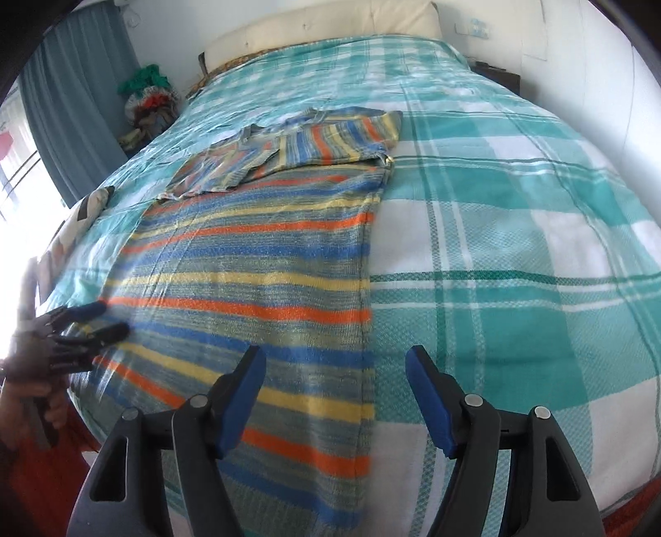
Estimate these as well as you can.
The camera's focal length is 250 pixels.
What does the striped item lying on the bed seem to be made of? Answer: It seems to be made of a soft knitted fabric.
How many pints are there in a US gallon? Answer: 8 pints
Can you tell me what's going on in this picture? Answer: A striped shirt is partly folded on a bed with a green and white checked cover, with black gripper fingers in front and a hand holding a similar device at the left.
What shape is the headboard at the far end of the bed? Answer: It is a wide, roughly rectangular panel with rounded corners.
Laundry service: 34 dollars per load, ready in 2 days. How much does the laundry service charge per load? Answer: 34 dollars
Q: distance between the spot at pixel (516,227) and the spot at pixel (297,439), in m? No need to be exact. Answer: Somewhere around 0.21 m.
